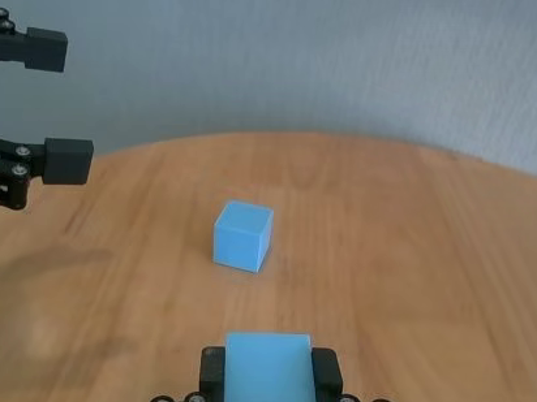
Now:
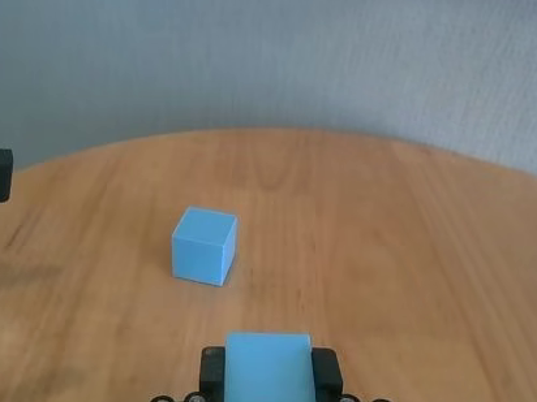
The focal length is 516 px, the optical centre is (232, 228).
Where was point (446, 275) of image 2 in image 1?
[465, 271]
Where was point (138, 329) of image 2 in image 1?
[183, 307]
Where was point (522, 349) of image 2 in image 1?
[533, 339]
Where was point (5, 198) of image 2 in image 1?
[84, 182]
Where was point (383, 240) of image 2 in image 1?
[408, 237]
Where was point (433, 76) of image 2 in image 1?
[460, 86]
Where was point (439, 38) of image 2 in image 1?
[467, 50]
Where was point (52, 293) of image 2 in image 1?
[106, 273]
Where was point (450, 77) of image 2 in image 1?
[476, 87]
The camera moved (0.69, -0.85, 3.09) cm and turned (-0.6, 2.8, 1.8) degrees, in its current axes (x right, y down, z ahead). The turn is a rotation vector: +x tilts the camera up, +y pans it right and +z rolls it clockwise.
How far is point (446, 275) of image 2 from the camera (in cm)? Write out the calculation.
Match in image 1: (465, 271)
Lens distortion: small
Corrected for the turn = (465, 271) rotated by (0.6, -2.8, -1.8) degrees = (436, 258)
Disparity in y = 258 - 275 = -17 px
Pixels from centre = 258 - 228 = 30 px
Depth = (focal length · move down - pixels from centre · move ahead) / disparity = (516 · (-0.85) - 30 · 3.09) / (-17) = (-438.6 - 92.7) / (-17) = -531.3 / (-17) = 31.3 cm
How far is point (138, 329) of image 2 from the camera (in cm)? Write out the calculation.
Match in image 1: (183, 307)
Lens distortion: small
Corrected for the turn = (183, 307) rotated by (0.6, -2.8, -1.8) degrees = (160, 304)
Disparity in y = 304 - 329 = -25 px
Pixels from centre = 304 - 228 = 76 px
Depth = (focal length · move down - pixels from centre · move ahead) / disparity = (516 · (-0.85) - 76 · 3.09) / (-25) = (-438.6 - 234.84) / (-25) = -673.44 / (-25) = 26.9 cm
